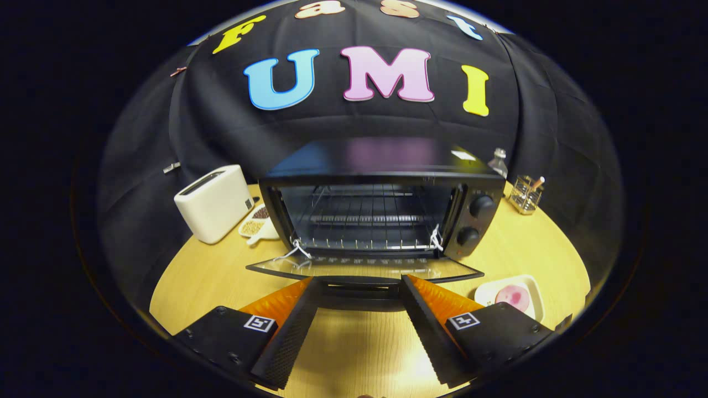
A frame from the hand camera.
how far away is point <480, 106> from the camera in this shot
Report lengths in cm. -> About 56.2 cm from the camera.
Is the gap between the camera and point <269, 300> smaller than 4 cm? Write 1 for yes and 0 for no. -> 0
what is distance of point <428, 262> to the camera
Report lengths in cm. -> Close to 29.6 cm.
Which object, point <281, 307> or point <451, 157>, has more distance to the camera? -> That's point <451, 157>.
From where this photo was taken, how far away is point <389, 84>, in cm? -> Around 52.7 cm.
